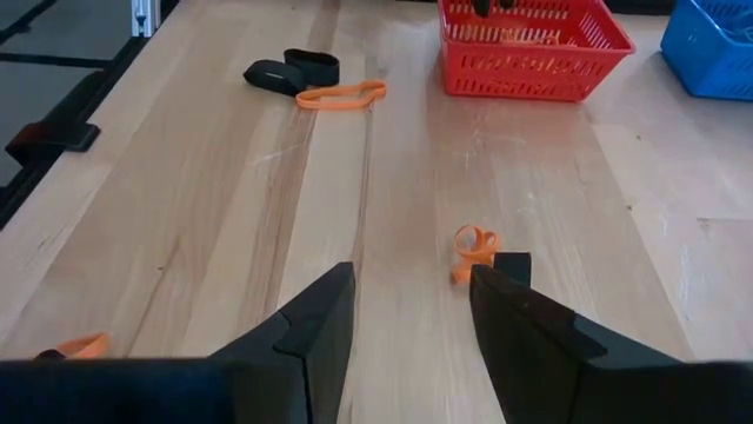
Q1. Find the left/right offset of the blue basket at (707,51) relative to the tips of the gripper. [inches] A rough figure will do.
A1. Right by 11 in.

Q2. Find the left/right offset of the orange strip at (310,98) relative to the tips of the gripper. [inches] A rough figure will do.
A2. Left by 3 in.

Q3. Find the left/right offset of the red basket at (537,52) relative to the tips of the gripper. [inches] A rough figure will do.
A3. Right by 4 in.

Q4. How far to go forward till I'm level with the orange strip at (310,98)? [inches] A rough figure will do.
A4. 10 in.

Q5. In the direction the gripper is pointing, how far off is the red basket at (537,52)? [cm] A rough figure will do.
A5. 23 cm.

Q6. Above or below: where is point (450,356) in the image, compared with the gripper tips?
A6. Below.

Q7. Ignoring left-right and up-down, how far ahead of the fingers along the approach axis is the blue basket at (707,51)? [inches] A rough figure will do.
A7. 10 in.

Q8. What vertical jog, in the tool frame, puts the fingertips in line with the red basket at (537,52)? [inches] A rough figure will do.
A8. Up by 3 in.

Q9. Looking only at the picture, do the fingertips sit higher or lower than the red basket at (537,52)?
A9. Lower.

